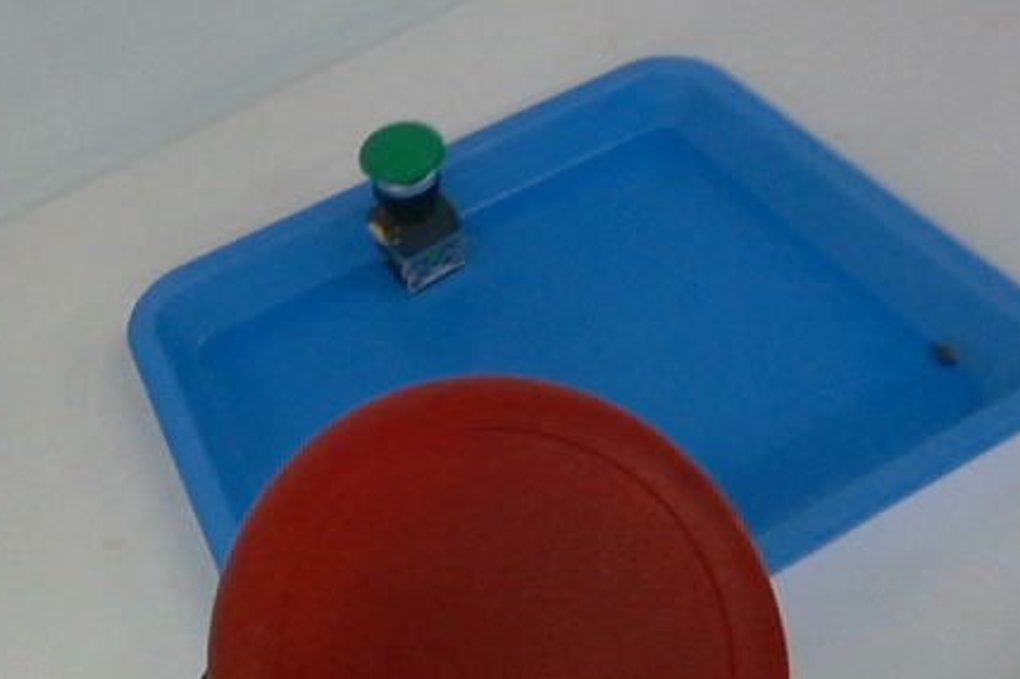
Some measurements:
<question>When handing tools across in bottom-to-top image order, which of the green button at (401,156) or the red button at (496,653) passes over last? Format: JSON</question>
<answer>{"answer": "the green button"}</answer>
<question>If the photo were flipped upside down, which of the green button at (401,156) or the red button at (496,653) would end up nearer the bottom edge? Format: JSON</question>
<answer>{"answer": "the green button"}</answer>
